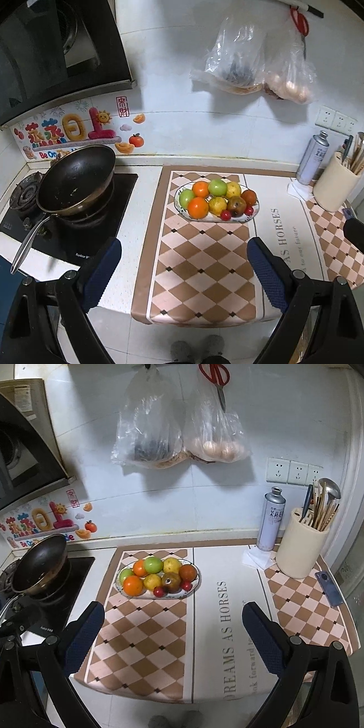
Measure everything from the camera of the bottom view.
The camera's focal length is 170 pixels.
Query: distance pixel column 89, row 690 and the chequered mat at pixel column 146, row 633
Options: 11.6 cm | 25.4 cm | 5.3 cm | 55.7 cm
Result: 25.4 cm
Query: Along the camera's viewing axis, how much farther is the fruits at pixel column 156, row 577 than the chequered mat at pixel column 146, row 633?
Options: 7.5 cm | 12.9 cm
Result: 7.5 cm
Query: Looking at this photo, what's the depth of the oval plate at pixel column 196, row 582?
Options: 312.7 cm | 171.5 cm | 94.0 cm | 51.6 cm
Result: 51.6 cm
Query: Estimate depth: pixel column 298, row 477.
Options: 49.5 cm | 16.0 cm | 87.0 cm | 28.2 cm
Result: 49.5 cm
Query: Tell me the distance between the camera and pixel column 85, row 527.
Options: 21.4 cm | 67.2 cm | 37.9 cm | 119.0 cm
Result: 67.2 cm
